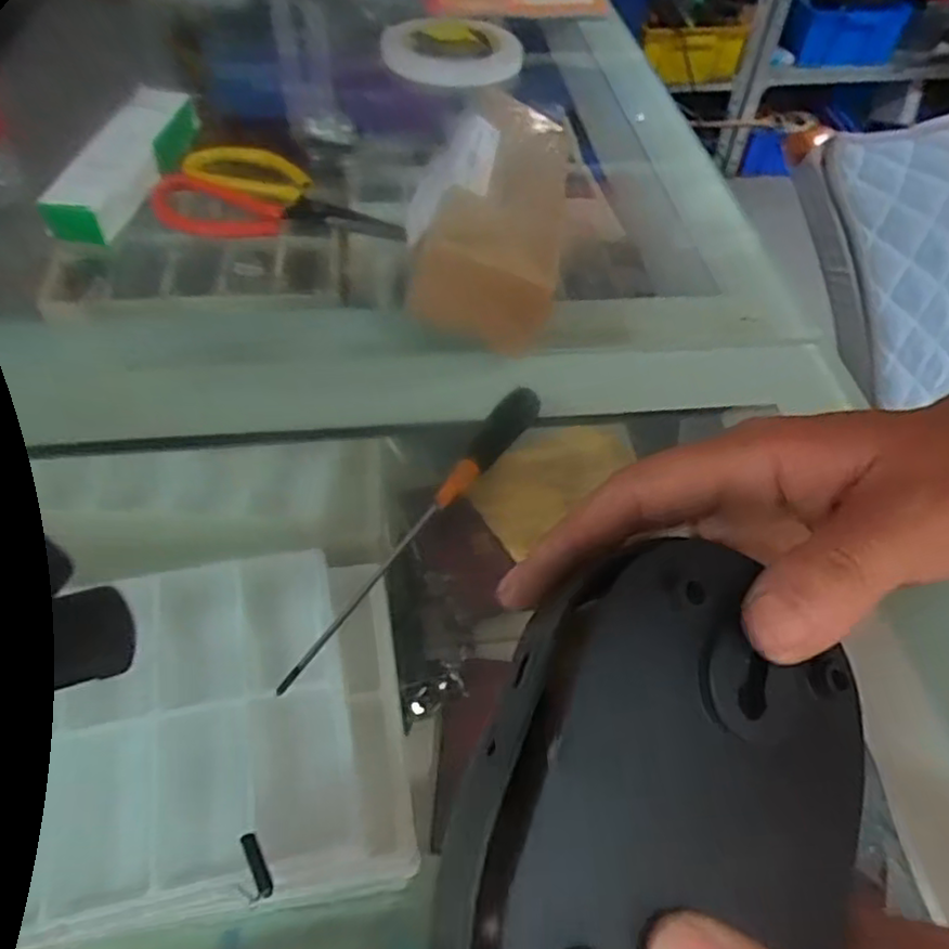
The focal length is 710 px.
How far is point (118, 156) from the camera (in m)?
0.449
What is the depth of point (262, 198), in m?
0.457
